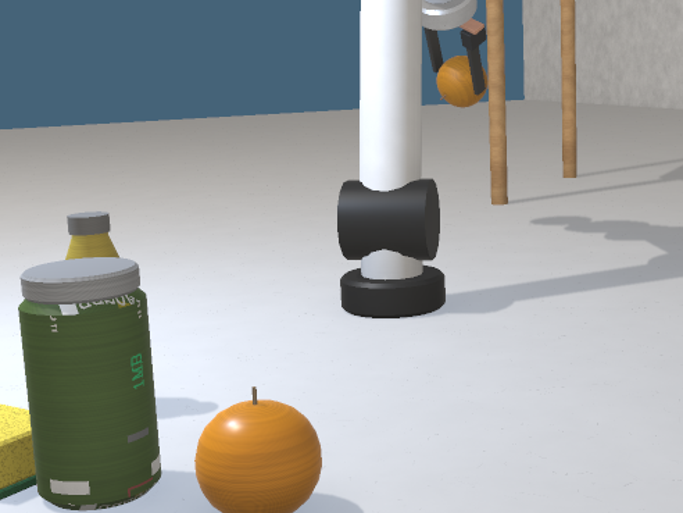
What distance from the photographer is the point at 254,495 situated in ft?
1.90

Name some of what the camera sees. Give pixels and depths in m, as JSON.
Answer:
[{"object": "jar", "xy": [89, 383], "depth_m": 0.620}]

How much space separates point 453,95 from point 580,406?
785mm

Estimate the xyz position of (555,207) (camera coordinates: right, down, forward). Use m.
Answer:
(0.347, -0.079, 1.736)

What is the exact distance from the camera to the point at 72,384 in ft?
2.03

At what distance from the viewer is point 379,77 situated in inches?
42.05

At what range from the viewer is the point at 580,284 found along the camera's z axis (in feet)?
3.83

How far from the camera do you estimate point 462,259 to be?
1.34m

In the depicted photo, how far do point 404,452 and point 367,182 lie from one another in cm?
42.3

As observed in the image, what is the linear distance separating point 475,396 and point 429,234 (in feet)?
0.95

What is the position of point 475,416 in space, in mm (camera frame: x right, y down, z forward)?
(95, 113, 763)

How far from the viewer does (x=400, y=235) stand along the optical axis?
1.05 metres

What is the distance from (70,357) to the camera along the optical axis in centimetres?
61.7

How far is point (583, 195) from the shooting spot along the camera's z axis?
1866 mm
